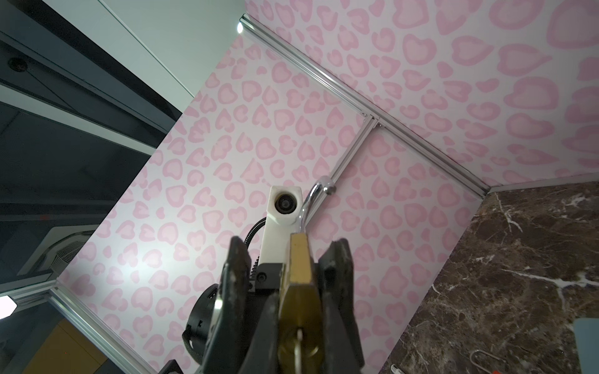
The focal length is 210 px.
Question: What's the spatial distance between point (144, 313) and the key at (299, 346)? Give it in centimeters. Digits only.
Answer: 82.9

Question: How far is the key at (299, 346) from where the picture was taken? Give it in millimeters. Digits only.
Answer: 73

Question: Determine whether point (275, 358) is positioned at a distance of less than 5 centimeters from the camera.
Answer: no

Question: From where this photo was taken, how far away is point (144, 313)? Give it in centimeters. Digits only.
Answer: 66.4

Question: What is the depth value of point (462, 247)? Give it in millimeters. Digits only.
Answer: 566

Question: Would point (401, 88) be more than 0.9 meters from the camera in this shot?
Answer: no

